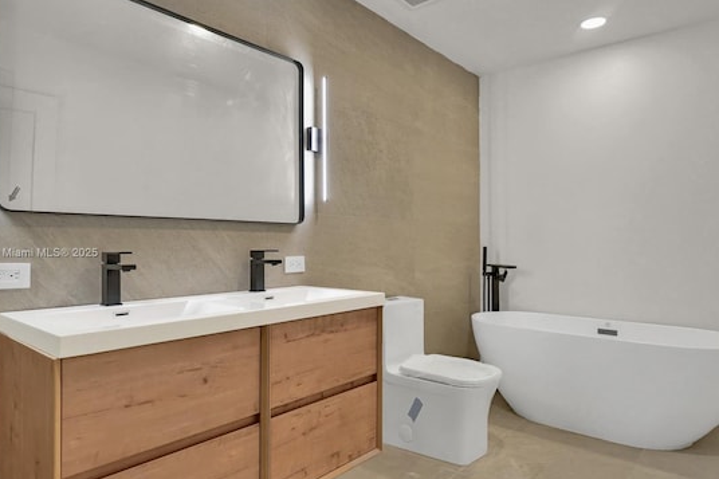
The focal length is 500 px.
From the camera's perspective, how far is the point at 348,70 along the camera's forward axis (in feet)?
9.61

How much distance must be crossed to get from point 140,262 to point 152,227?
149 millimetres

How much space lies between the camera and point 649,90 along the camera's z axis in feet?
11.2

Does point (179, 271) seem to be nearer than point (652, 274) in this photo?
Yes

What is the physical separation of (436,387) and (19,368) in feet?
6.00

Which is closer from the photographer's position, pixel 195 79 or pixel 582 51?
pixel 195 79

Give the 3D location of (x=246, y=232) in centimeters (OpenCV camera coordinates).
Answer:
(-53, -3, 236)

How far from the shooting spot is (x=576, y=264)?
3701mm

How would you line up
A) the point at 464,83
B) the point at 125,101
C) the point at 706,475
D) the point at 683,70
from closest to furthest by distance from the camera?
the point at 125,101, the point at 706,475, the point at 683,70, the point at 464,83

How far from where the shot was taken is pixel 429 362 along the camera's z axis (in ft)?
9.22

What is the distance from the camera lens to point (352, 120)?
2.95 meters

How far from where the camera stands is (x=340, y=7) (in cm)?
288

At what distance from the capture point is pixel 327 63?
280 cm

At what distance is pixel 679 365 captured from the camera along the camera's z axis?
2533mm

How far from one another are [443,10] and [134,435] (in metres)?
2.81

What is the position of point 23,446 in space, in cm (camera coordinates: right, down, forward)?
(-95, 59, 140)

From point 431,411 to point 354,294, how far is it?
0.90m

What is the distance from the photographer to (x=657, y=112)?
3.39 metres

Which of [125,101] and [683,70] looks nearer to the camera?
[125,101]

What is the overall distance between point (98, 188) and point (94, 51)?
19.6 inches

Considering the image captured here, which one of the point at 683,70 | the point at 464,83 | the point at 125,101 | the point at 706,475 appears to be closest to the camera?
the point at 125,101

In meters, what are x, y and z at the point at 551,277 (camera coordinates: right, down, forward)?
(1.46, 0.29, 3.81)

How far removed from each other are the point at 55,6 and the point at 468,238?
310cm
